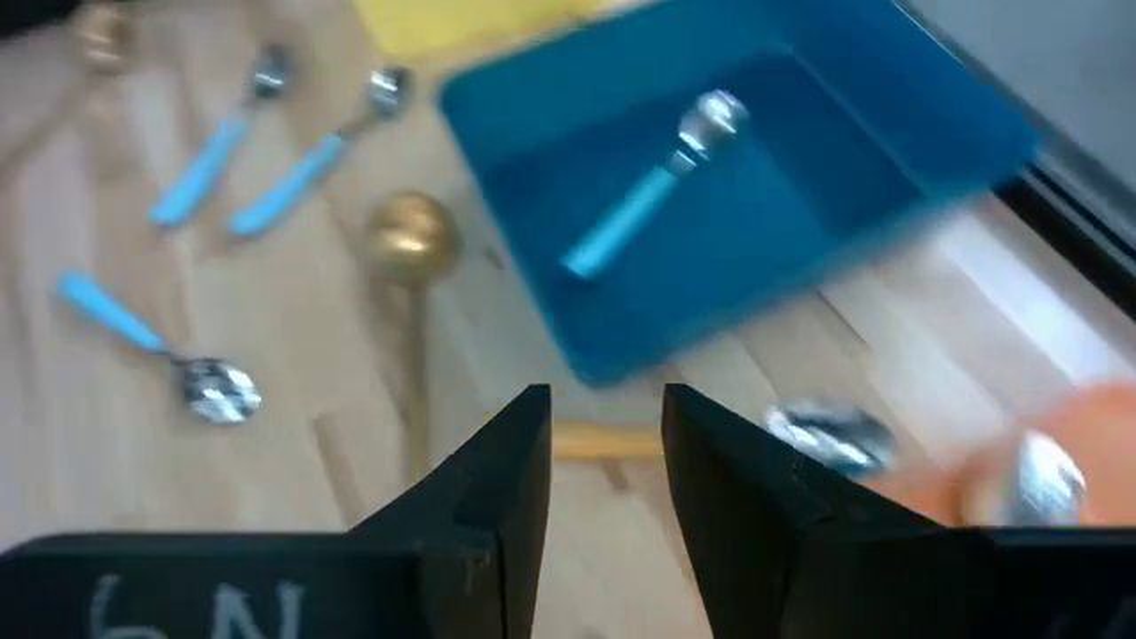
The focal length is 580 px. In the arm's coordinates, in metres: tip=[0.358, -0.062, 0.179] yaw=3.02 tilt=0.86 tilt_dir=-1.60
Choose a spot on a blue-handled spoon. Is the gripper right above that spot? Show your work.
Blue-handled spoon: at (190, 189)
Going straight down, the gripper lands at: (628, 536)
Error right in the image ≈ -0.270 m
Error up in the image ≈ 0.207 m
Image right, in the arm's axes = (cos(yaw), sin(yaw)) = (cos(3.02), sin(3.02)) = (-0.993, 0.121)
Image up, in the arm's axes = (-sin(yaw), cos(yaw)) = (-0.121, -0.993)
Move = error right × image right + error up × image up = -0.270 × (-0.993, 0.121) + 0.207 × (-0.121, -0.993) = (0.243, -0.238) m
Target = tip + move = (0.358, -0.062) + (0.243, -0.238) = (0.601, -0.300) m
Length of the move = √(0.243² + (-0.238)²) = 0.340 m
Lined up (within 0.02 m)? 0.340 ≥ 0.02, so no
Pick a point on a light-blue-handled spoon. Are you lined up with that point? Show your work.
Light-blue-handled spoon: at (215, 384)
Going straight down, the gripper lands at: (628, 536)
Error right in the image ≈ -0.217 m
Error up in the image ≈ 0.075 m
Image right, in the arm's axes = (cos(yaw), sin(yaw)) = (cos(3.02), sin(3.02)) = (-0.993, 0.121)
Image up, in the arm's axes = (-sin(yaw), cos(yaw)) = (-0.121, -0.993)
Move = error right × image right + error up × image up = -0.217 × (-0.993, 0.121) + 0.075 × (-0.121, -0.993) = (0.206, -0.101) m
Target = tip + move = (0.358, -0.062) + (0.206, -0.101) = (0.564, -0.163) m
Length of the move = √(0.206² + (-0.101)²) = 0.229 m
Lined up (within 0.02 m)? 0.229 ≥ 0.02, so no
